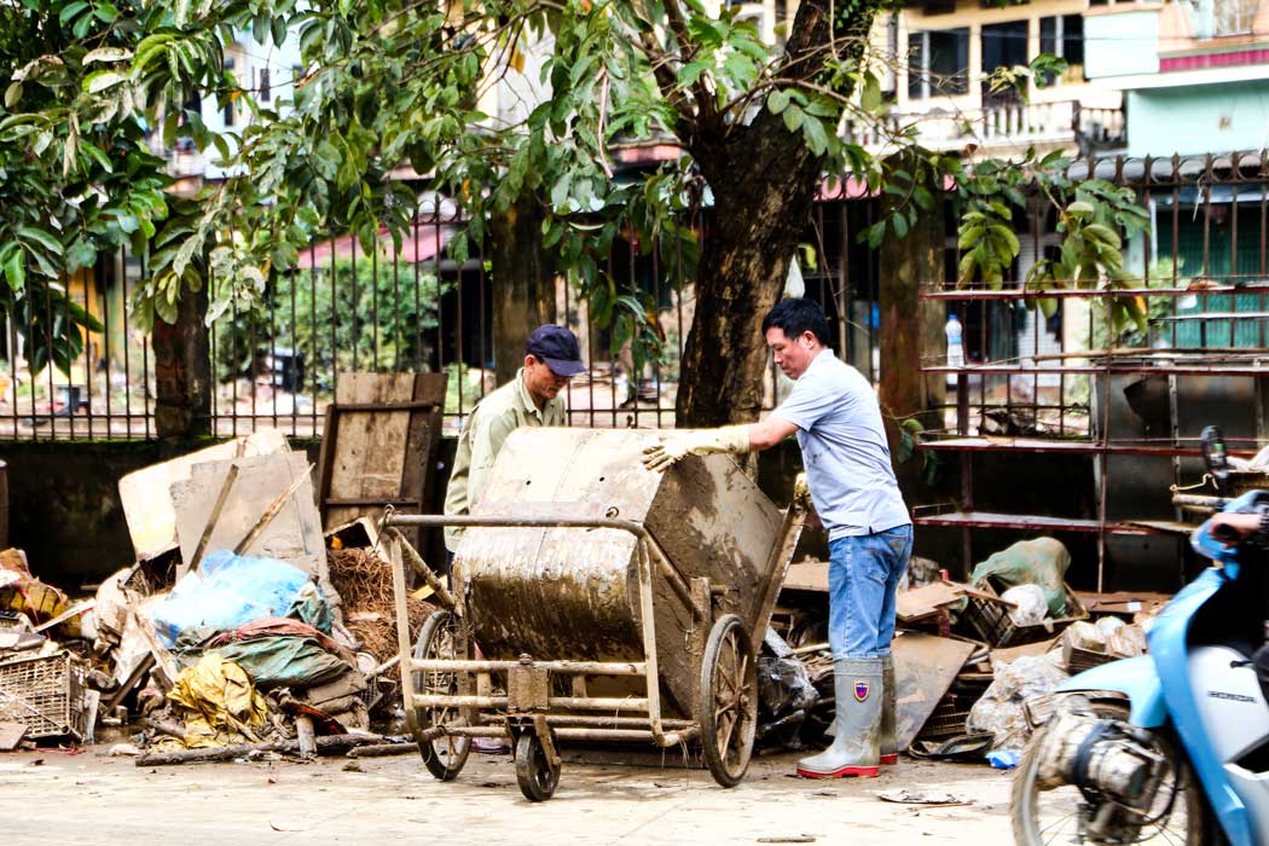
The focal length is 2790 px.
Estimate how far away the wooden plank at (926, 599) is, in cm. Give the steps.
Endpoints: (896, 608), (964, 591)
True span ≈ 35.0 cm
Apparent span = √((964 − 896)² + (608 − 591)²) = 70 px
Distance from the camera = focal length × true span ÷ apparent span = 2790 × 35.0 ÷ 70 = 1395.0 cm
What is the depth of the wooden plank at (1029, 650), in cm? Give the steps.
Endpoints: (989, 660), (1061, 638)
True span ≈ 37.1 cm
Apparent span = √((1061 − 989)² + (660 − 638)²) = 75 px
Distance from the camera = focal length × true span ÷ apparent span = 2790 × 37.1 ÷ 75 = 1380.1 cm
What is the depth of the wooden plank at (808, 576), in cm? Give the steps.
Endpoints: (783, 582), (828, 582)
True span ≈ 23.4 cm
Apparent span = 828 − 783 = 45 px
Distance from the camera = focal length × true span ÷ apparent span = 2790 × 23.4 ÷ 45 = 1450.8 cm
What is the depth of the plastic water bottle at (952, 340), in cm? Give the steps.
Endpoints: (952, 314), (956, 367)
True span ≈ 32.1 cm
Apparent span = √((956 − 952)² + (367 − 314)²) = 53 px
Distance from the camera = focal length × true span ÷ apparent span = 2790 × 32.1 ÷ 53 = 1689.8 cm
